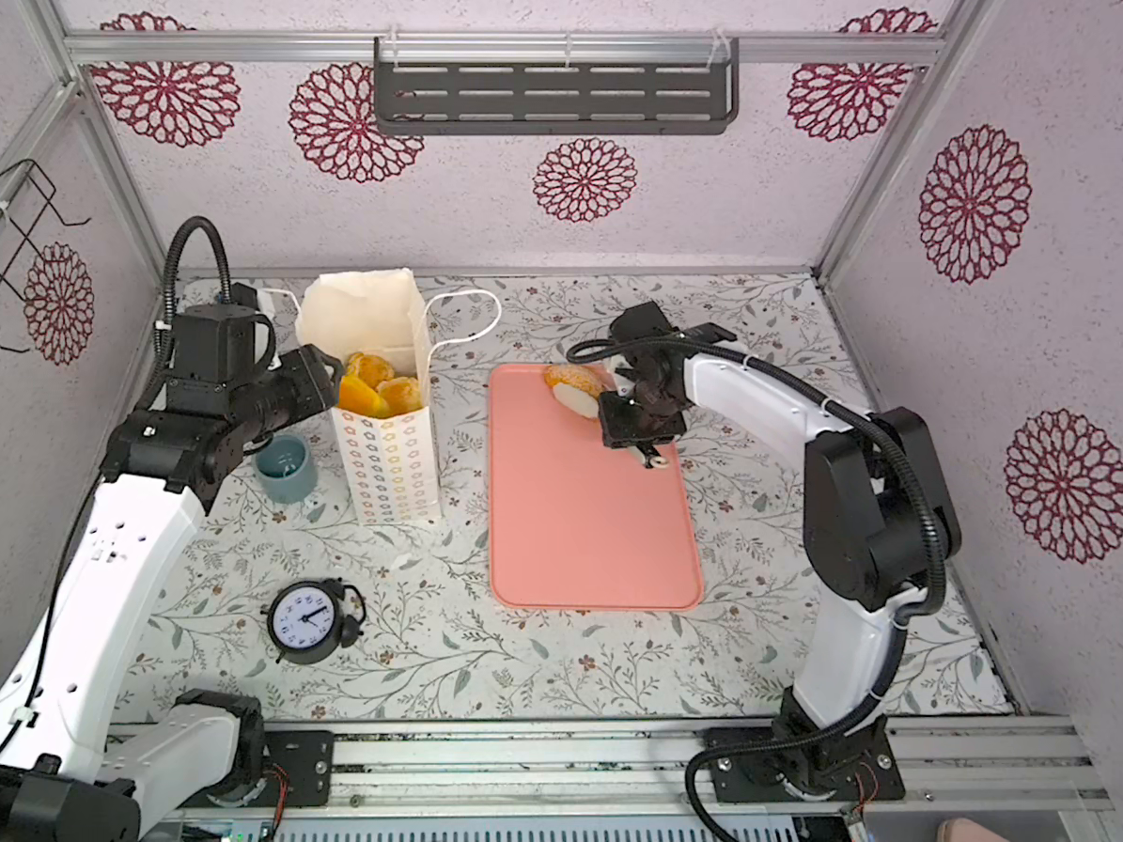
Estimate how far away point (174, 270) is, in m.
0.557
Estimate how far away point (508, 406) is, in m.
1.056
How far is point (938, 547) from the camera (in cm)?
51.7
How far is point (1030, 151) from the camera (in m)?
0.845
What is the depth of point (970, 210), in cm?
94.2
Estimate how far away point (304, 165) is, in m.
1.116
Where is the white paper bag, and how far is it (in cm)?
(345, 314), 90.4 cm
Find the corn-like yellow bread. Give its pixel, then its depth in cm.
(371, 368), 96.0 cm
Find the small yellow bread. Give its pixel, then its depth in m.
(402, 395), 0.887 m
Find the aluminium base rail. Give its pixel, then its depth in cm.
(404, 771), 77.1 cm
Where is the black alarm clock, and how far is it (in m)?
(309, 622), 0.828 m
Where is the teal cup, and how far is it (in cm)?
(288, 475), 90.6 cm
